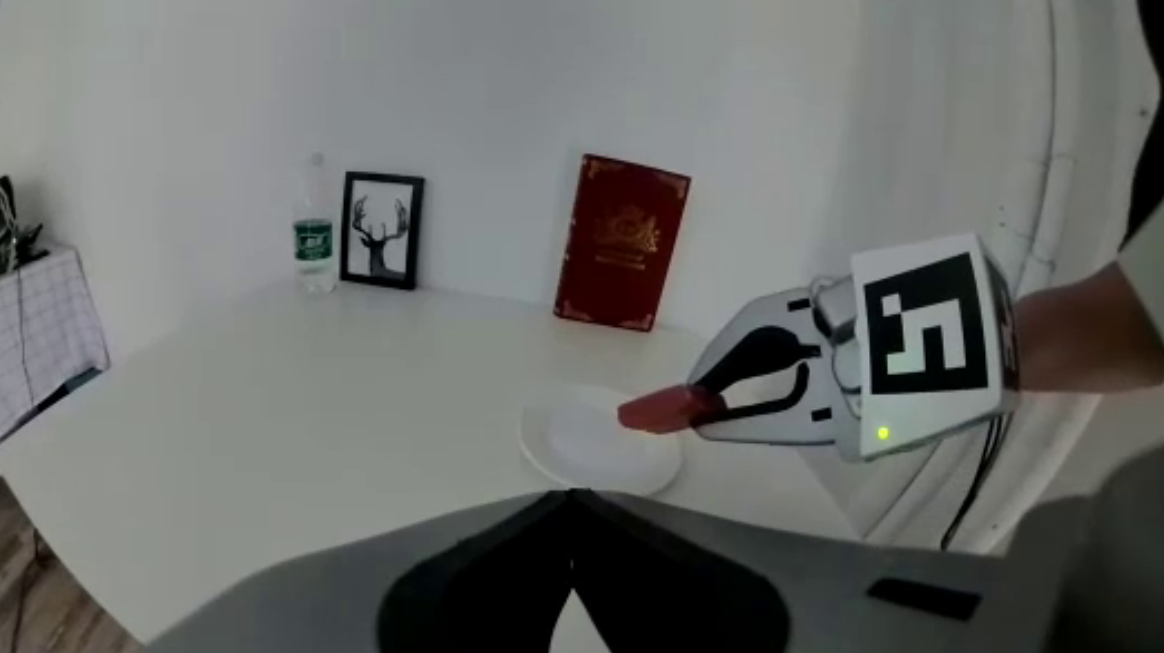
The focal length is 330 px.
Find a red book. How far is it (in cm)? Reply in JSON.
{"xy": [621, 244], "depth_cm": 53.6}
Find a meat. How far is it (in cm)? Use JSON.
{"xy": [661, 404], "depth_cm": 21.4}
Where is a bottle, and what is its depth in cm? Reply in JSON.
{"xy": [311, 248], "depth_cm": 46.1}
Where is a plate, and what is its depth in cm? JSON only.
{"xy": [567, 444], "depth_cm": 28.7}
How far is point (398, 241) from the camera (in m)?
0.569
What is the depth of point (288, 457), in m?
0.208
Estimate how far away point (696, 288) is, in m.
0.602
